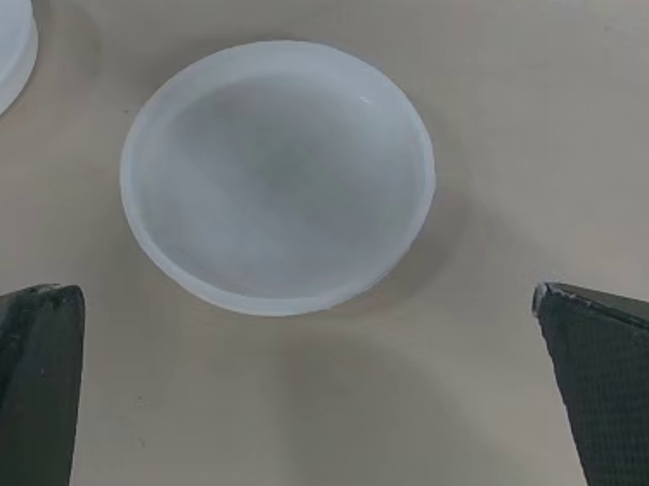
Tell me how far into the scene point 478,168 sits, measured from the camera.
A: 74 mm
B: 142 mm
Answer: B: 142 mm
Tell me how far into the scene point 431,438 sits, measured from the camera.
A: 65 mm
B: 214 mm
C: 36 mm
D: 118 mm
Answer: D: 118 mm
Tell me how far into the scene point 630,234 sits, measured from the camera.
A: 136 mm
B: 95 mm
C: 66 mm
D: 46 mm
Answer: A: 136 mm
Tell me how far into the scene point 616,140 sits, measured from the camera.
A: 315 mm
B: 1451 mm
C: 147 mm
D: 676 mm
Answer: C: 147 mm
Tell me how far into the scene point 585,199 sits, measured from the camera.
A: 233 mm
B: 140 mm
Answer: B: 140 mm
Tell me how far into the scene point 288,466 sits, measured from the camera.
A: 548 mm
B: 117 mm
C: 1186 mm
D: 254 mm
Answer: B: 117 mm
